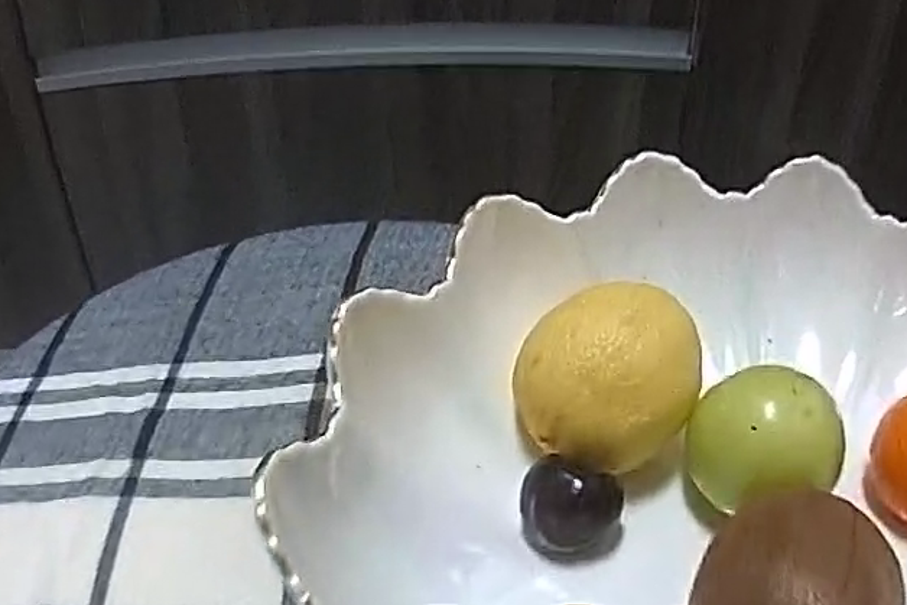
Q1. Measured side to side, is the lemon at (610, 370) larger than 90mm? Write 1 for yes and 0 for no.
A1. 0

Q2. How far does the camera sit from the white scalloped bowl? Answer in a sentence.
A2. The camera depth at the white scalloped bowl is 232mm.

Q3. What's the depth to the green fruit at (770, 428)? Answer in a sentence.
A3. Seen from the camera, the green fruit at (770, 428) lies at a depth of 244mm.

